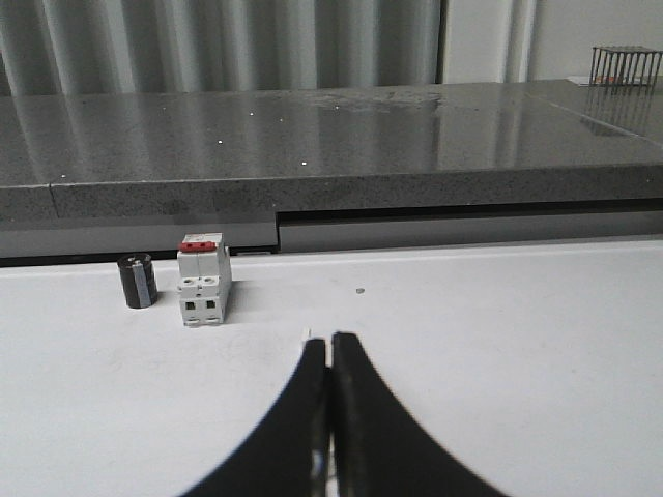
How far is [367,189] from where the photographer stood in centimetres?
55.4

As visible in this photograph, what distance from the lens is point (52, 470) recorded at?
1.066 ft

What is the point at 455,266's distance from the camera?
55.1cm

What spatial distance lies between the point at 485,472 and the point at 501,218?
1.112 ft

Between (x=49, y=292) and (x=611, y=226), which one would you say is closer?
(x=49, y=292)

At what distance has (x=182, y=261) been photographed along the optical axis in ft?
1.465

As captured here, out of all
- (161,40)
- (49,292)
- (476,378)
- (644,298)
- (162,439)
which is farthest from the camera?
(161,40)

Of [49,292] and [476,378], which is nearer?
[476,378]

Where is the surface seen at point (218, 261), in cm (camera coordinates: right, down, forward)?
(-9.7, 2.2, 44.9)

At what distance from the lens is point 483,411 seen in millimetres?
362

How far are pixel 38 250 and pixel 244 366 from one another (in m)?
0.322

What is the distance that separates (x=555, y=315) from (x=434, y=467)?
445 mm

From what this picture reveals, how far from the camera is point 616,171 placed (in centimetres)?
55.8

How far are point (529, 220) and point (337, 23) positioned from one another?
2.327 ft

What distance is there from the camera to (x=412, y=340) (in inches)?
17.17

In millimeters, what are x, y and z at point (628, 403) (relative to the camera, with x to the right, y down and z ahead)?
(213, 119, 366)

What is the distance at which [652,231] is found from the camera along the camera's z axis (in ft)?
2.000

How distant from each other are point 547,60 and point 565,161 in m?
0.675

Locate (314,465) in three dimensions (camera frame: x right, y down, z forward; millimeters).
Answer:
(-2, 30, 67)

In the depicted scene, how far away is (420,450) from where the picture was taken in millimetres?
70

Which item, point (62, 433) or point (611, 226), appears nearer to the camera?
point (62, 433)

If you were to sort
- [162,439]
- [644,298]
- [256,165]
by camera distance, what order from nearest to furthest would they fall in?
1. [162,439]
2. [644,298]
3. [256,165]

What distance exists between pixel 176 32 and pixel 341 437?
1.130 meters
